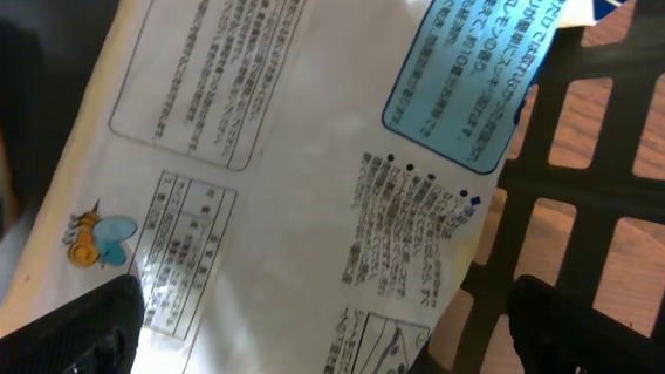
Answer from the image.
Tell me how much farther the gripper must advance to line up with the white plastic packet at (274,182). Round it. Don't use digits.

three centimetres

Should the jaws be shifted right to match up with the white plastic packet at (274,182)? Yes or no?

no

